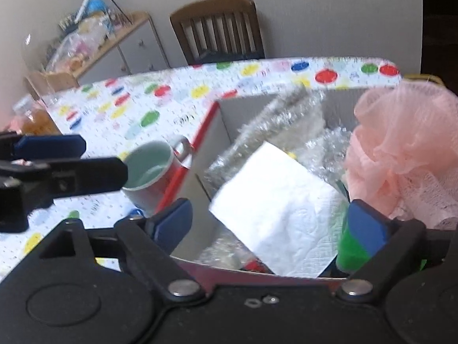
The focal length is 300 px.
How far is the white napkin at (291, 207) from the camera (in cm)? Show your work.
Physical span: about 8.0 cm
Edges: (252, 251), (319, 178)
Span in the image = sqrt((319 - 252)^2 + (251 - 178)^2) = 99 px
Distance from the camera = focal length * physical span / span in the image = 300 * 8.0 / 99 = 24.2 cm
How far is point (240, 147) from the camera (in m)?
0.303
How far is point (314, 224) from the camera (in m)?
0.222
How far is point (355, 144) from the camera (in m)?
0.179
